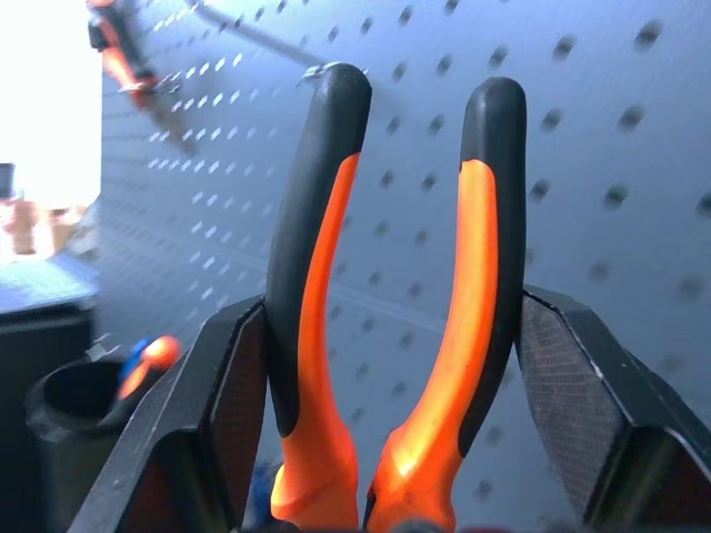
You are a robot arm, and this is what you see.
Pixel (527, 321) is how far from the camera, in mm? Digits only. 88
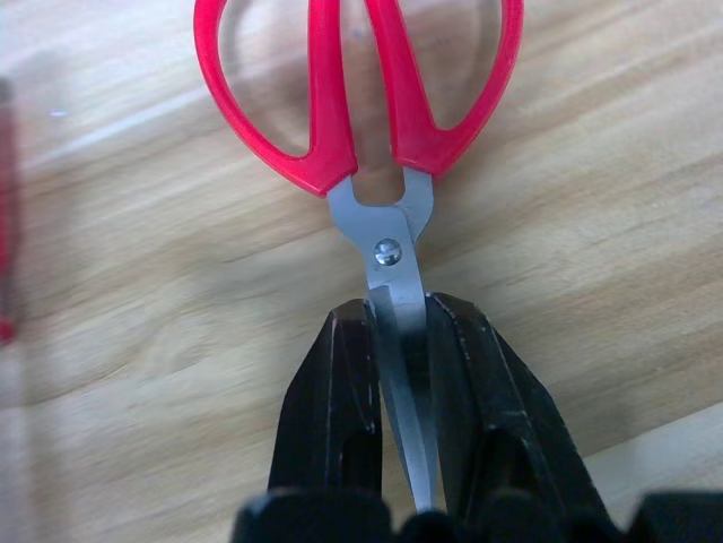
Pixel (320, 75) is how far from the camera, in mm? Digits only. 111
